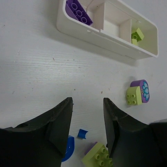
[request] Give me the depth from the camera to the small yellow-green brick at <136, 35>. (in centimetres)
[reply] 36 centimetres
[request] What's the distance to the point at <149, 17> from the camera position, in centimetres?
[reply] 47 centimetres
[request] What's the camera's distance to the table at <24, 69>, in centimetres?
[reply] 24 centimetres
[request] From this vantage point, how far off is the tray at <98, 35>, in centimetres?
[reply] 27 centimetres
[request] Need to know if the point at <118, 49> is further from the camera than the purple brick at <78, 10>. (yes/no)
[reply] Yes
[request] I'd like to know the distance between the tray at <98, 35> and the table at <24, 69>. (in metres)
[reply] 0.15 metres
